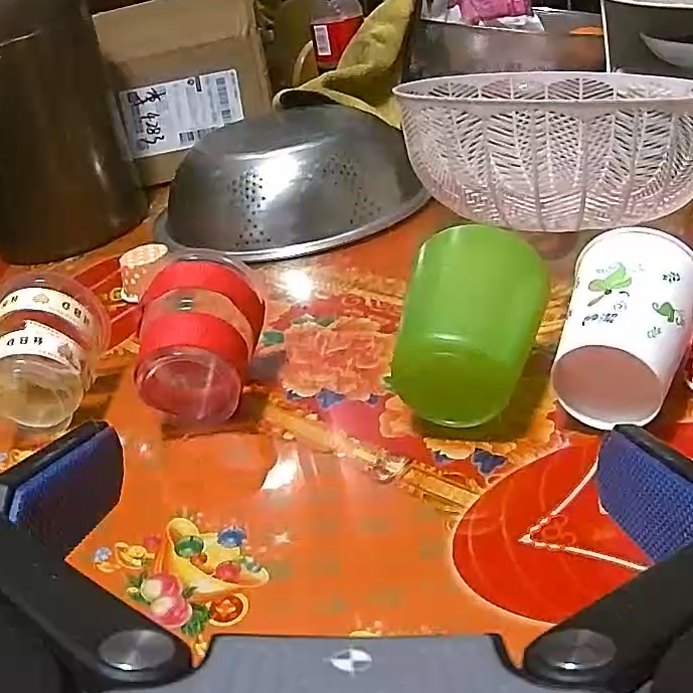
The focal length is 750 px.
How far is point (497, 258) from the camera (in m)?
0.36
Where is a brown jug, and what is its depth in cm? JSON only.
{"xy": [60, 185], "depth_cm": 63.9}
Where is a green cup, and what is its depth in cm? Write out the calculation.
Location: (480, 290)
Edges: (433, 423), (498, 228)
Size in pixels = √((498 - 433)² + (423 - 228)²) = 206 px
Actual size ≈ 10.1 cm
Depth = focal length · actual size / size in pixels = 750 · 10.1 / 206 = 36.8 cm
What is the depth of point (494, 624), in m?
0.24
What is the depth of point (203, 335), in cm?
36.3
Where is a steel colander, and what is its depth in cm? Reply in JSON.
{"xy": [301, 181], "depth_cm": 58.8}
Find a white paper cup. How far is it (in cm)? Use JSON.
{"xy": [636, 303], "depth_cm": 31.5}
